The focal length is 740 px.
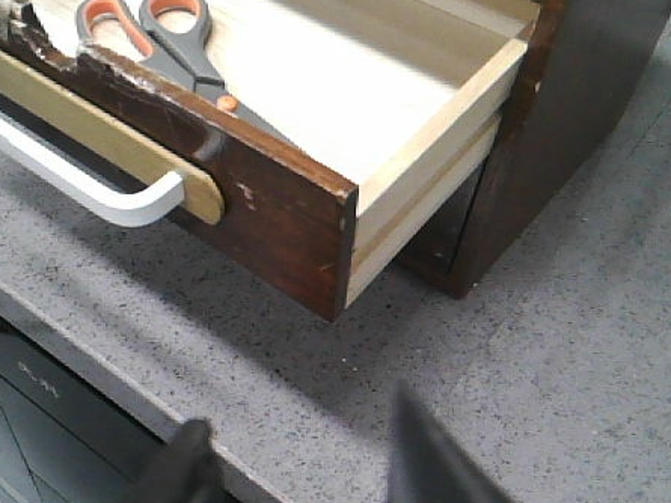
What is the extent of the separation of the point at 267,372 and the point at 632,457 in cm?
20.2

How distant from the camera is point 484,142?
37.0 centimetres

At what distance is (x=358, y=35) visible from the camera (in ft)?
1.460

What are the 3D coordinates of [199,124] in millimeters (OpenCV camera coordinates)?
(-52, -49, 283)

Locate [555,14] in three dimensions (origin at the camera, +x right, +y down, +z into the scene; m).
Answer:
(0.094, -0.101, 0.327)

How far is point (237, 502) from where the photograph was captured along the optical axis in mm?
463

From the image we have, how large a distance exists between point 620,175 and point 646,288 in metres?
0.113

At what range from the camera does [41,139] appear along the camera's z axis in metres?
0.383

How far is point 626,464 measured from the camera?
1.330 feet

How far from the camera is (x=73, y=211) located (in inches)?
19.41

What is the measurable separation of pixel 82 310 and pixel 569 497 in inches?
11.46

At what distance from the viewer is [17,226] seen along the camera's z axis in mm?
479

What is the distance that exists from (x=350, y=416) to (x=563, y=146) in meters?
0.214

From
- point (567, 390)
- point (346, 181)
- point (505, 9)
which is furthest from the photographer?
point (567, 390)

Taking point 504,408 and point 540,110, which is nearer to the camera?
point 540,110

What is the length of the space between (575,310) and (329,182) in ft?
0.882

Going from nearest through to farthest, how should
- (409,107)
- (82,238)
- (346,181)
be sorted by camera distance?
(346,181) < (409,107) < (82,238)

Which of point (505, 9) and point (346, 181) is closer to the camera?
point (346, 181)

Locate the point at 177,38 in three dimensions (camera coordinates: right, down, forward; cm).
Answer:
(-8.7, -11.8, 40.9)

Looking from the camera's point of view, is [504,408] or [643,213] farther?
[643,213]

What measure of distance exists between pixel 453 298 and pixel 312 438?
13.2 cm

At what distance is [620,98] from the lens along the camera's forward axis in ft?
1.807

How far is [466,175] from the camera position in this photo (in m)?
0.376
